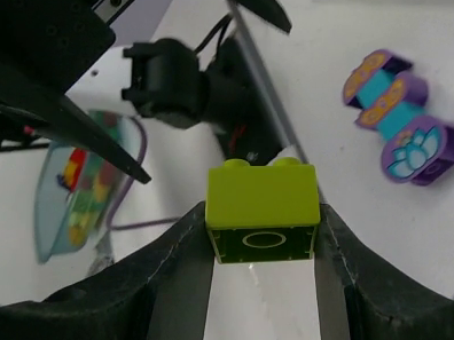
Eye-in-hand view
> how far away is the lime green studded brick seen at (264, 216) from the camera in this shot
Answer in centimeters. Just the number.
12.4
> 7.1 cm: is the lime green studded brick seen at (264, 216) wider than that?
No.
